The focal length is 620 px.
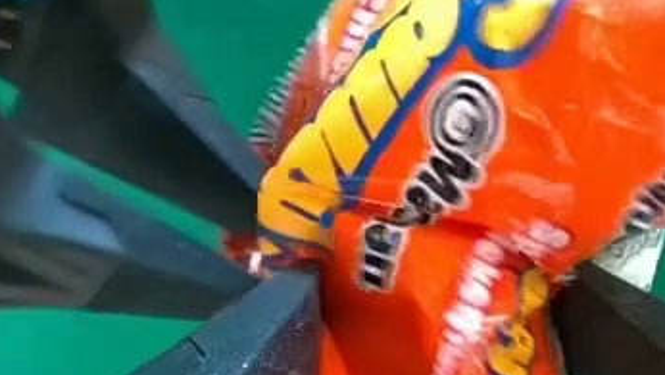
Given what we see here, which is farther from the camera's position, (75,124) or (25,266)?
(75,124)

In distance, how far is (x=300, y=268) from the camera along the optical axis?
0.10 m

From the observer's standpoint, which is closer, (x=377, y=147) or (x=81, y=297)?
(x=377, y=147)

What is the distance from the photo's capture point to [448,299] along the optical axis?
0.294 feet

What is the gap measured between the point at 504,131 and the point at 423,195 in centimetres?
1.6

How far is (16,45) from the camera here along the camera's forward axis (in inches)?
5.47

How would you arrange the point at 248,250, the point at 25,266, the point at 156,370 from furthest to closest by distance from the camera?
the point at 248,250 → the point at 25,266 → the point at 156,370

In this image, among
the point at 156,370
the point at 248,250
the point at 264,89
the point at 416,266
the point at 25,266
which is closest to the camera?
the point at 156,370

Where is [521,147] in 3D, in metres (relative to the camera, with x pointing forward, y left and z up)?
(0.082, -0.026, 0.005)

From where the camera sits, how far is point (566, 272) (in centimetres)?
9.3

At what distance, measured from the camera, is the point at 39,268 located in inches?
4.63

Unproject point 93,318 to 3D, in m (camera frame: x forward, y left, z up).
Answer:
(0.212, 0.078, -0.043)

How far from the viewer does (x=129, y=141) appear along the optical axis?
6.04 inches

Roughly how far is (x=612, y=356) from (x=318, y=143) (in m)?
0.05

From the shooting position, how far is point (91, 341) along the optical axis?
21.2 cm

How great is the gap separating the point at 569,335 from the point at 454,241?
2.5 cm

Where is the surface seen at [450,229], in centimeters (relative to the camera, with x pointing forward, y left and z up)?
(9.2, -1.8, -0.6)

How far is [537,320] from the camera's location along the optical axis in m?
0.09

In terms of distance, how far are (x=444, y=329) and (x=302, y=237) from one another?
3.0cm

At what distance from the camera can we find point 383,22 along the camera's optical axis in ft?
0.32

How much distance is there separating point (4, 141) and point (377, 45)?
0.214 ft

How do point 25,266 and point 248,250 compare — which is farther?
point 248,250
